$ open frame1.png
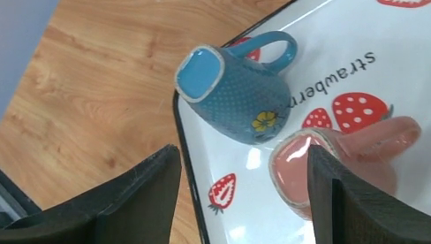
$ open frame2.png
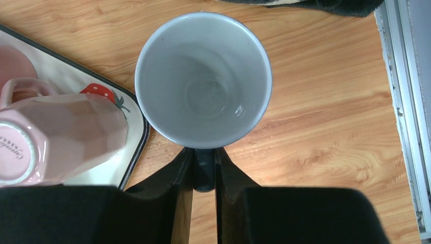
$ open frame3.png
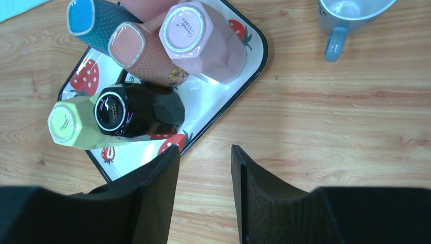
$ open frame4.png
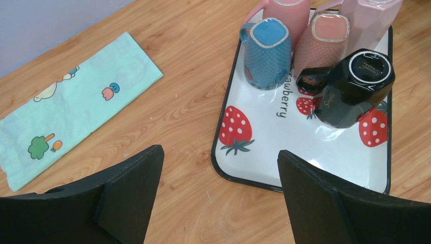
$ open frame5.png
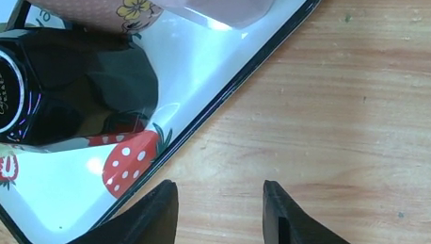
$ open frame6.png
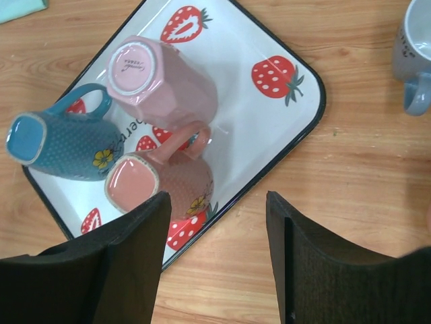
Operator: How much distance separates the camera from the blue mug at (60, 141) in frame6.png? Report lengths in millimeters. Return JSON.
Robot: {"value_mm": 296}
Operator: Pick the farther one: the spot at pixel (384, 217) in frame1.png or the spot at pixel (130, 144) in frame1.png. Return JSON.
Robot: {"value": "spot at pixel (130, 144) in frame1.png"}
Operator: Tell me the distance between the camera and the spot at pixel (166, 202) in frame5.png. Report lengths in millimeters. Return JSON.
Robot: {"value_mm": 121}
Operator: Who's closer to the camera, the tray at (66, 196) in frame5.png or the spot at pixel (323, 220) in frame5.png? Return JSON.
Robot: {"value": "spot at pixel (323, 220) in frame5.png"}
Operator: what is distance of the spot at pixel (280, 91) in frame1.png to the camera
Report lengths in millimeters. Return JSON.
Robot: {"value_mm": 375}
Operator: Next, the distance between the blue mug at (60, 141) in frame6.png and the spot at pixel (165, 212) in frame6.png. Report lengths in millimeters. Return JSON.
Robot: {"value_mm": 211}
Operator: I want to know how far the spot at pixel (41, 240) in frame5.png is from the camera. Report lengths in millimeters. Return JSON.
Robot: {"value_mm": 364}
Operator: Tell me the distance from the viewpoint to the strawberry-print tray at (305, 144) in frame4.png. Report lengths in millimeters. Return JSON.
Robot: {"value_mm": 358}
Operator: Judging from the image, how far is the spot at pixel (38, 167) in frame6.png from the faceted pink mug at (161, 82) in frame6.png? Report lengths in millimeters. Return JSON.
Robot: {"value_mm": 164}
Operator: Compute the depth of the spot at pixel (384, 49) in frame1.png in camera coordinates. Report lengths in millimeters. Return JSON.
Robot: {"value_mm": 342}
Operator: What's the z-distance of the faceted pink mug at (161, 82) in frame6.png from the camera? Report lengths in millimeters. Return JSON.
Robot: {"value_mm": 245}
